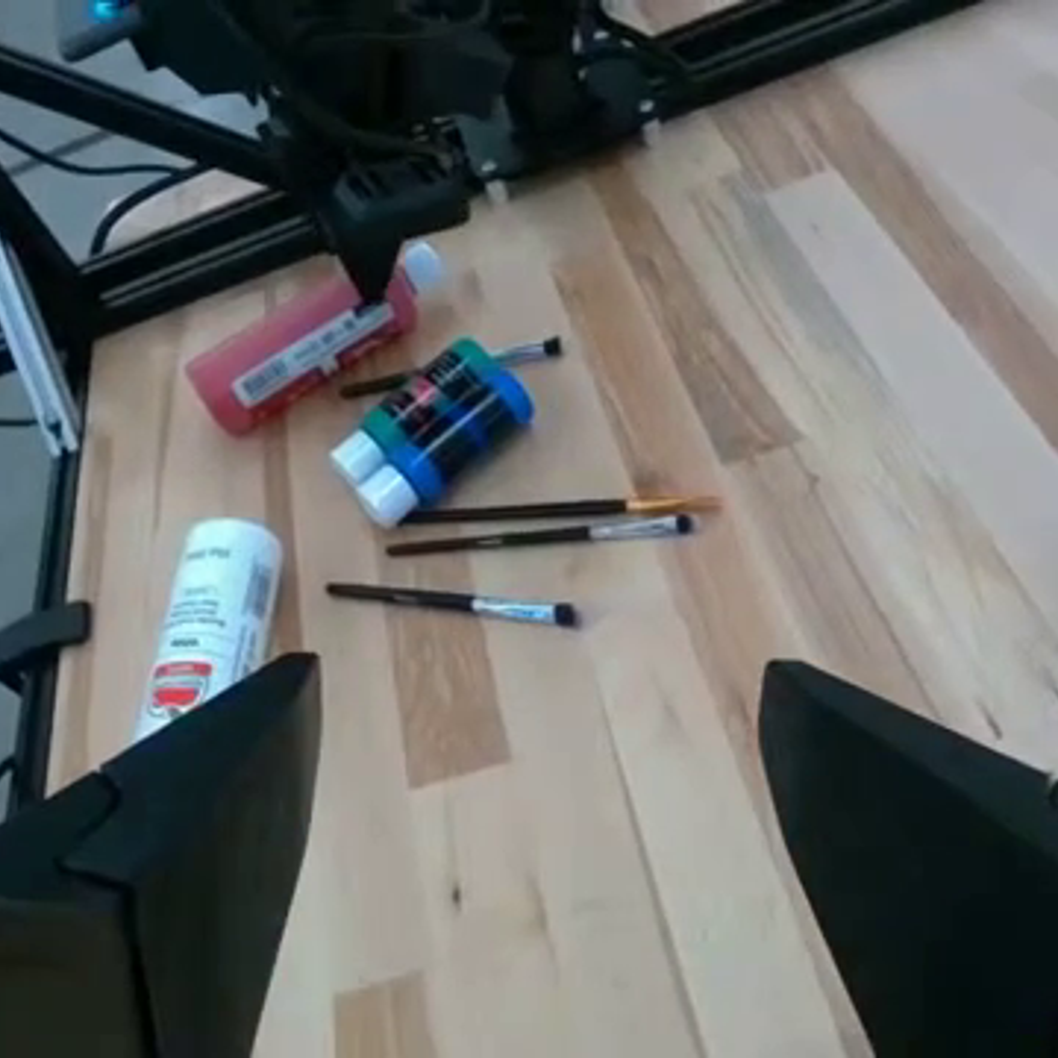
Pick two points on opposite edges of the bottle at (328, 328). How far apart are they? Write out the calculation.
Actual size ≈ 16.2 cm
Endpoints: (207, 403), (440, 260)
Apparent size = √((440 − 207)² + (403 − 260)²) = 273 px
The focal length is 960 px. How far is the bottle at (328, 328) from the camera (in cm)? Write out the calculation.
Distance = focal length × actual size / apparent size = 960 × 16.2 / 273 = 57.0 cm
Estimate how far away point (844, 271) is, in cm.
50.8
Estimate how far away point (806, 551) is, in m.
0.420
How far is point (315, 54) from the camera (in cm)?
42.2
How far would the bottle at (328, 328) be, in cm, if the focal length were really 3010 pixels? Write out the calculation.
Distance = focal length × actual size / apparent size = 3010 × 16.2 / 273 = 178.6 cm
